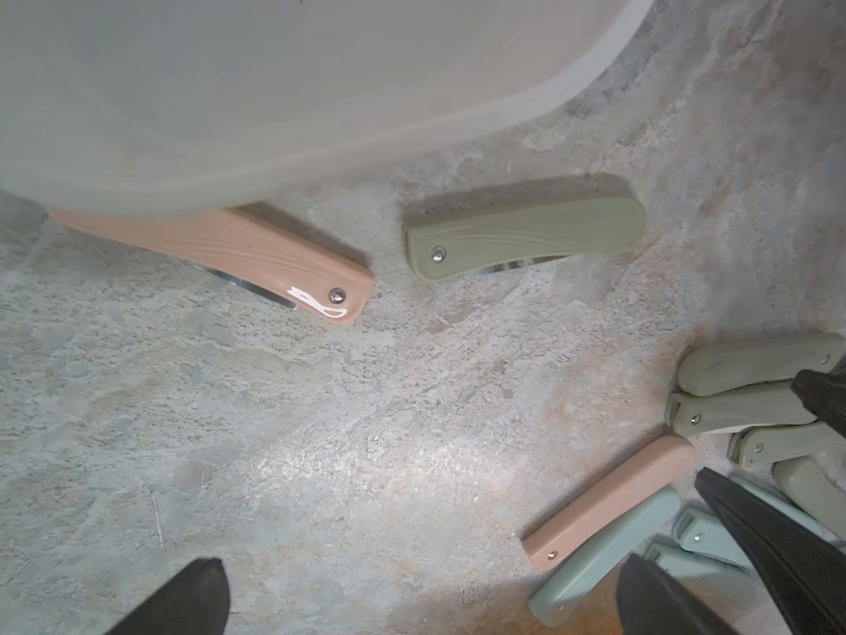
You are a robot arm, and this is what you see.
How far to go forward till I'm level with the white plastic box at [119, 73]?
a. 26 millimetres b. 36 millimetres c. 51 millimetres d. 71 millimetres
d

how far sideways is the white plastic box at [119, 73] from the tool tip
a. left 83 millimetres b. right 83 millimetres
a

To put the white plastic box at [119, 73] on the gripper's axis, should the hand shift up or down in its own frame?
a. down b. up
b

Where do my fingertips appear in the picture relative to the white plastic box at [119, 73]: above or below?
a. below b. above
a

